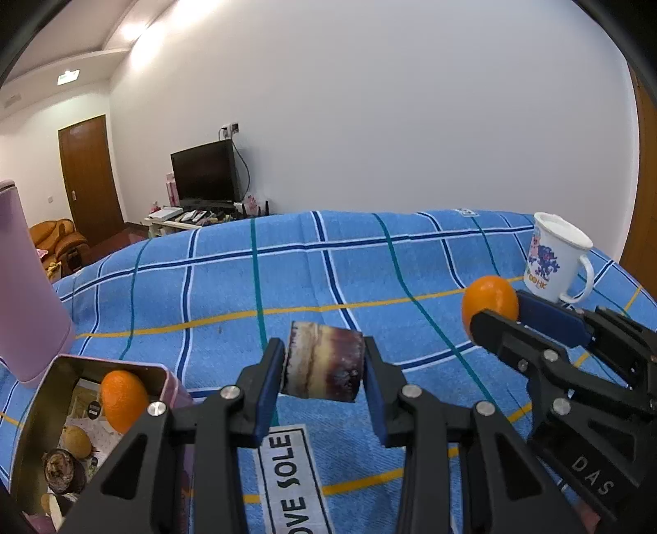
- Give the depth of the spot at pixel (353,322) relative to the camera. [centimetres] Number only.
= 22.2
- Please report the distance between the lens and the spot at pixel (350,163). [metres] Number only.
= 1.218
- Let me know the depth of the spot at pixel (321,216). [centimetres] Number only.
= 29.6
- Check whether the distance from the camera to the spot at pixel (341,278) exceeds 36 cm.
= No
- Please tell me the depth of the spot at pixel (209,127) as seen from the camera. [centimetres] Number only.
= 150.1
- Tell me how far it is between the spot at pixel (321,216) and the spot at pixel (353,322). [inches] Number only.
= 5.5
